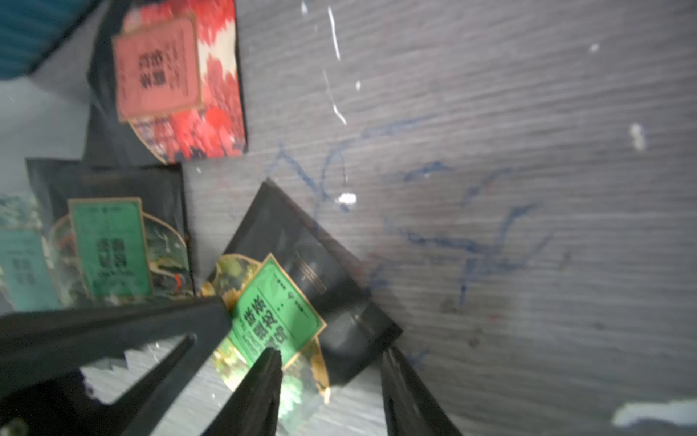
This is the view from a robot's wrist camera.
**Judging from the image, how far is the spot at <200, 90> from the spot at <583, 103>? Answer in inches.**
5.3 in.

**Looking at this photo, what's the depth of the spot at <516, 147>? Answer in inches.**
2.8 in.

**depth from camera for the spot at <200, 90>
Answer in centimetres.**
10.6 cm.

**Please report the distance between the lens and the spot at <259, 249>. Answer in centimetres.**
10.8 cm.

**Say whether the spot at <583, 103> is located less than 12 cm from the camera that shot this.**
Yes.

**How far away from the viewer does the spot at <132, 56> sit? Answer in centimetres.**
11.4 cm.

